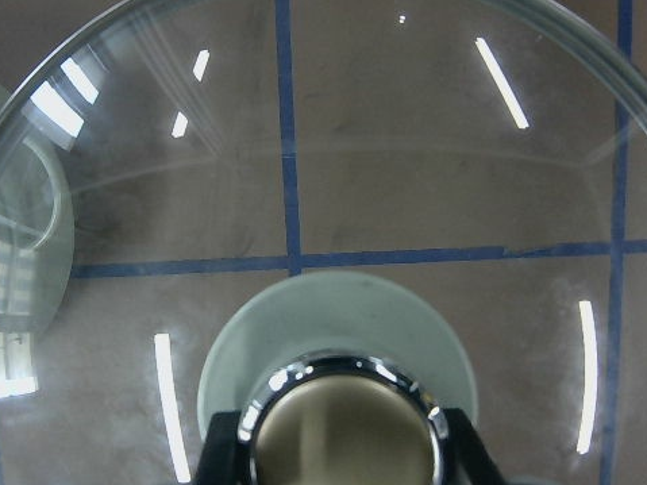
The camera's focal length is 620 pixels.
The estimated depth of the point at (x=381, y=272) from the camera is 0.426 meters.
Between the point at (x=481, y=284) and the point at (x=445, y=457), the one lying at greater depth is the point at (x=481, y=284).
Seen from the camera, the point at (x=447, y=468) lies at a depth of 0.141 meters.
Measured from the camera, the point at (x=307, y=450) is 0.137 meters away.
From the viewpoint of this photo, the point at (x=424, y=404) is 0.138 meters away.
